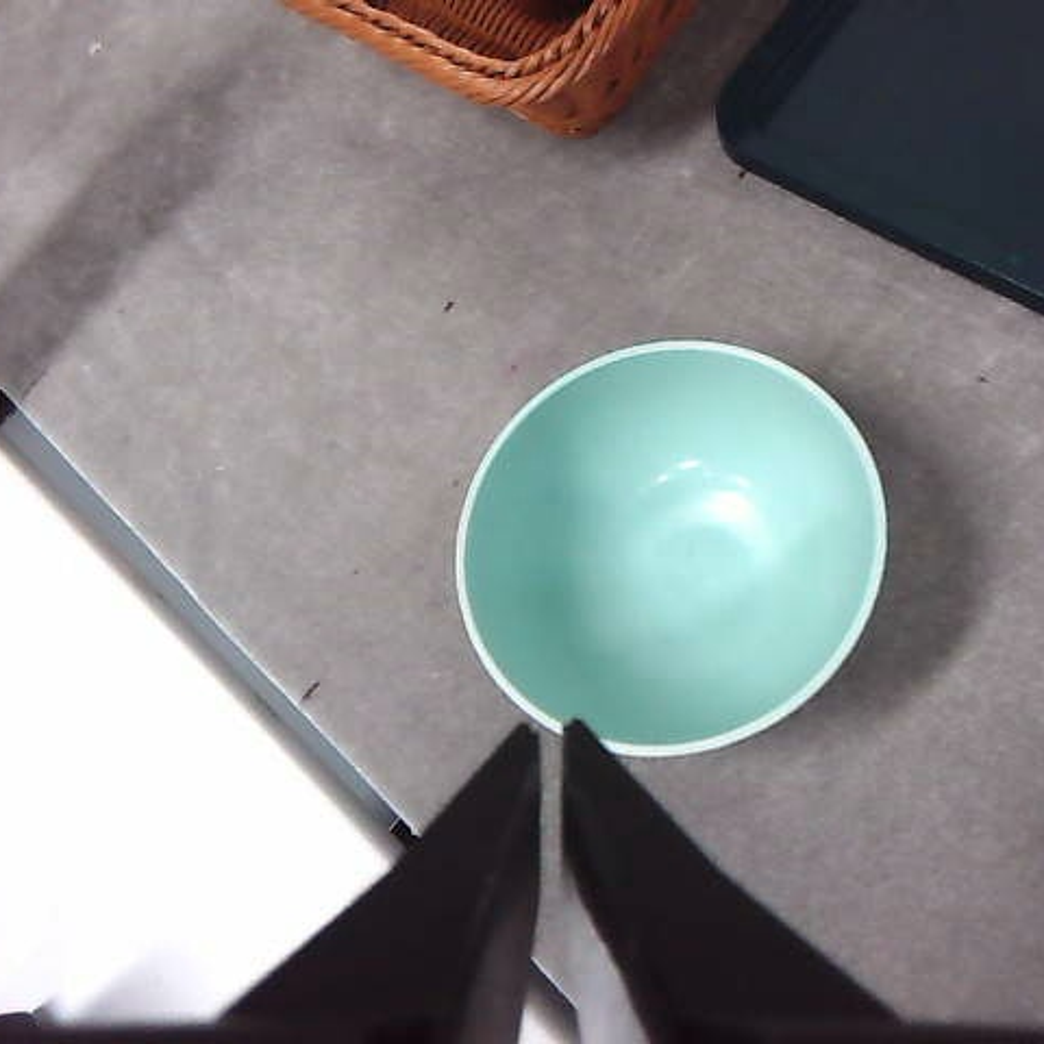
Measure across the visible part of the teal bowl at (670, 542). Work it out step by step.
Physical span: about 11.9 cm
Opposite edges: (457, 548), (884, 548)
Span in pixels = 884 - 457 = 427 px
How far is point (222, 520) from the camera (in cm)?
39.5
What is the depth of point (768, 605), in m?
0.302
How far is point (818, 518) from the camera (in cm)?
29.0
